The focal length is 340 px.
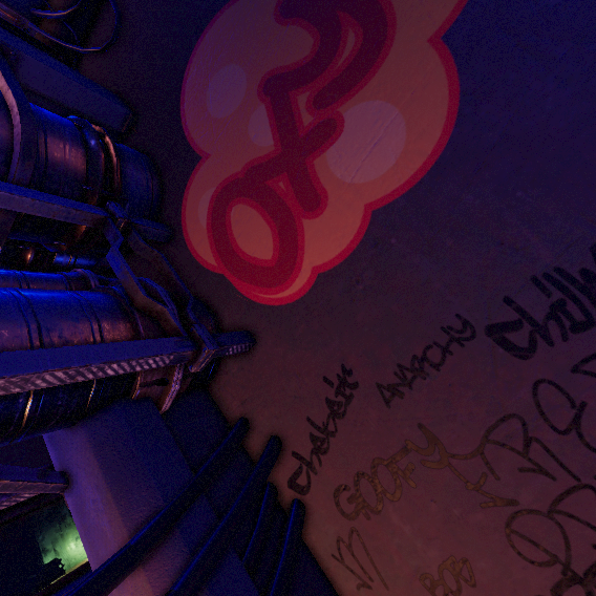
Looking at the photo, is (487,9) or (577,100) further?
(487,9)

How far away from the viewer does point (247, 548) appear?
10.8 ft

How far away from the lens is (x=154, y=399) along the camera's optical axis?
3610mm

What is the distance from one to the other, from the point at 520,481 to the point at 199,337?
3105 mm

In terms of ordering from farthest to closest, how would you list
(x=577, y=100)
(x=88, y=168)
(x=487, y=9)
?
(x=88, y=168) > (x=487, y=9) > (x=577, y=100)

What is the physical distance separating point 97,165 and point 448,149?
4.13 meters

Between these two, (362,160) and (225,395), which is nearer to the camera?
(362,160)

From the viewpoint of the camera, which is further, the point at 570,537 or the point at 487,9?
the point at 487,9

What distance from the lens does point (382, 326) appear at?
3.45 meters

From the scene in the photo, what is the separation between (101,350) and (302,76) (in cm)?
373

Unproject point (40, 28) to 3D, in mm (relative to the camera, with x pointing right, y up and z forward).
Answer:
(-5132, 5353, 6473)

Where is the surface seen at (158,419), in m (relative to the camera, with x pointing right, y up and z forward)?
(-1.44, -1.25, 3.43)

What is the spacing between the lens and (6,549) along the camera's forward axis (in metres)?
4.90

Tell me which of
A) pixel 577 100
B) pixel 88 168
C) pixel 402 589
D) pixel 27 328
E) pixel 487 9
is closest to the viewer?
pixel 27 328

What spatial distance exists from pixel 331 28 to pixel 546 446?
4.69 metres

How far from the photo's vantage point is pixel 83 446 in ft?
10.1

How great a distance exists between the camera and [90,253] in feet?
19.4

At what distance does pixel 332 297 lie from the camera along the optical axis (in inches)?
147

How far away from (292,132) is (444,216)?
207 cm

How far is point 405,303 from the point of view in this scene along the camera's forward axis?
3352 millimetres

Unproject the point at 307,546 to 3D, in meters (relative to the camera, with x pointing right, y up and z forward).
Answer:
(0.10, -2.78, 3.78)

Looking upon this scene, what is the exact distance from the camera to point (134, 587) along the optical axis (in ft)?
8.70

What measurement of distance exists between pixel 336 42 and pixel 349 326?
3205 millimetres
